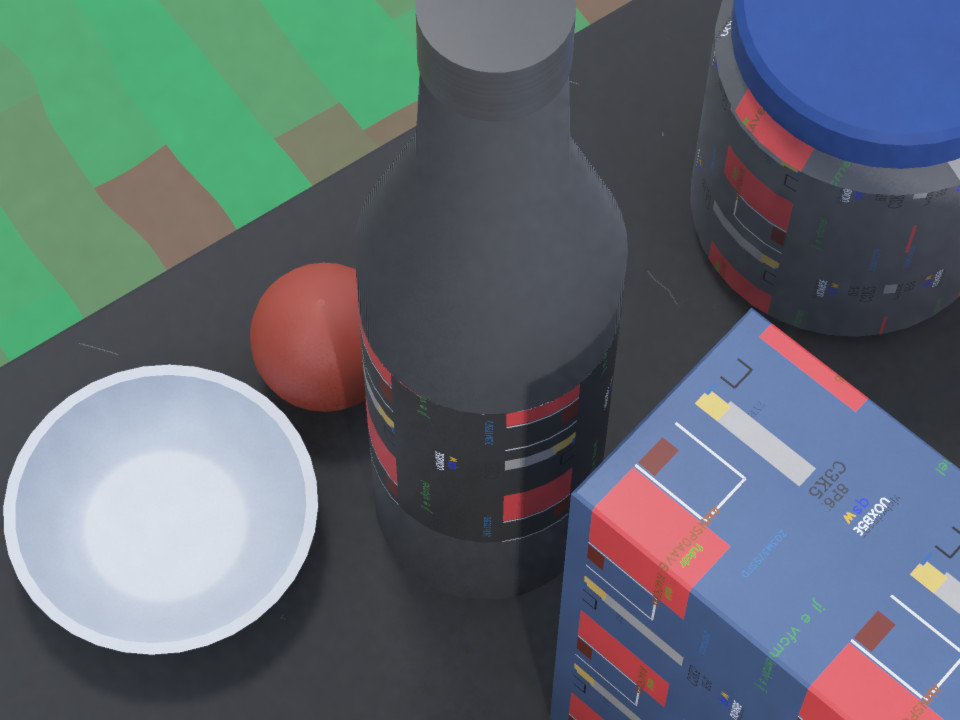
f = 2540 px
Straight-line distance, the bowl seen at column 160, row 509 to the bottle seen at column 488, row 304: 175mm.
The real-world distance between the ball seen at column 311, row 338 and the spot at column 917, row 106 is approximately 166mm.
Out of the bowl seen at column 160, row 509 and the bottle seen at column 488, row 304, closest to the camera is the bottle.
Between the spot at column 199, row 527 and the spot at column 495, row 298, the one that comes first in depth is the spot at column 495, row 298.
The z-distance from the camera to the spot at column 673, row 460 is 524mm.
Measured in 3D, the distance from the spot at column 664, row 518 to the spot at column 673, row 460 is 13mm.
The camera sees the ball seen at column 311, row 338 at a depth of 658mm.
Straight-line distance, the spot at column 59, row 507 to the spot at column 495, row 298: 189mm.
